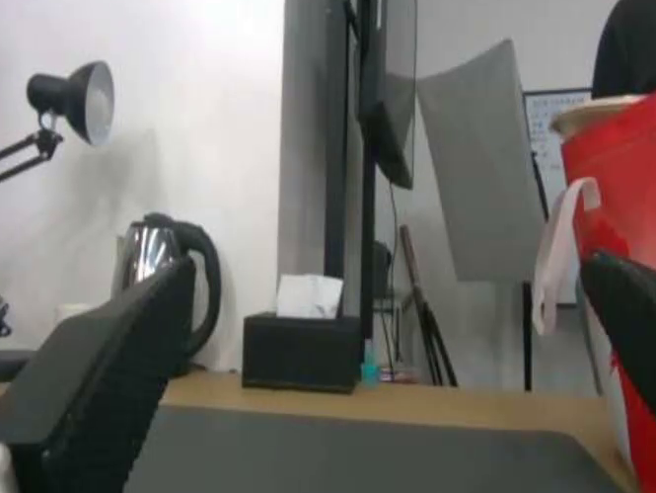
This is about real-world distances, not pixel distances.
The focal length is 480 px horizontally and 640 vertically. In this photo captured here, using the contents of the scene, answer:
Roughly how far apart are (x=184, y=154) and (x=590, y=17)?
2640 millimetres

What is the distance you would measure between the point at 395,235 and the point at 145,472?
248.9cm

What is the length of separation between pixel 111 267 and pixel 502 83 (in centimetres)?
123.5

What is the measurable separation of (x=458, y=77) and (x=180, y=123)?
1.069 meters

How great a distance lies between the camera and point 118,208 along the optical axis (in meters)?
1.073

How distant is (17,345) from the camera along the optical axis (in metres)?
1.128

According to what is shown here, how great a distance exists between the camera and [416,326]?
123.72 inches

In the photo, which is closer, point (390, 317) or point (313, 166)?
point (313, 166)

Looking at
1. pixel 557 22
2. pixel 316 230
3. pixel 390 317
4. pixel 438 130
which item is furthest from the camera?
pixel 557 22

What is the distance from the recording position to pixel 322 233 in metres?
1.204

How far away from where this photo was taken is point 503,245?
1847 mm

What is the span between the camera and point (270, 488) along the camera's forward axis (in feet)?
1.553

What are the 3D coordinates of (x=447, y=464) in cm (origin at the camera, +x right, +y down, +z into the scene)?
(13.4, 18.2, 54.3)

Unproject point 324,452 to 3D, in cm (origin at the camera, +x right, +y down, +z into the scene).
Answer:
(-0.3, 17.8, 57.1)

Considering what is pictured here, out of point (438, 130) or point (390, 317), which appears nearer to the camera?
point (438, 130)

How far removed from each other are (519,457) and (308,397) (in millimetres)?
365

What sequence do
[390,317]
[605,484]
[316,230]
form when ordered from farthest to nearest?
[390,317]
[316,230]
[605,484]

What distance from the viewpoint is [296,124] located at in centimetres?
105.7

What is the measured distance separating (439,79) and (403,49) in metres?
0.603

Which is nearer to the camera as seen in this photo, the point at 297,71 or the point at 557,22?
the point at 297,71

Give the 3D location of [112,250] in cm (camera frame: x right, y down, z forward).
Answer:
(-46.2, 0.5, 107.5)

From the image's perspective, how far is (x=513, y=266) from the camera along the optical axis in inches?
74.21

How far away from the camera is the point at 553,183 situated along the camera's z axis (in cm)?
247.9
